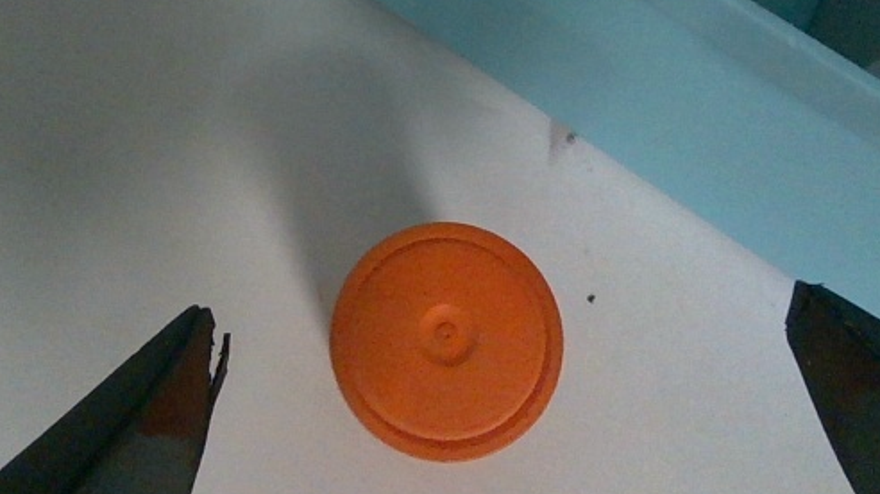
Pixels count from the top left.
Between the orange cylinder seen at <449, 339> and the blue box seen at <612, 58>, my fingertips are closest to the orange cylinder.
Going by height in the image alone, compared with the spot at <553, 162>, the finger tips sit lower.
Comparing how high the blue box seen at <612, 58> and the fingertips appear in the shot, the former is higher.
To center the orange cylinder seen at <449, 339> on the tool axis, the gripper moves 0.1 inches left and 1.2 inches down.
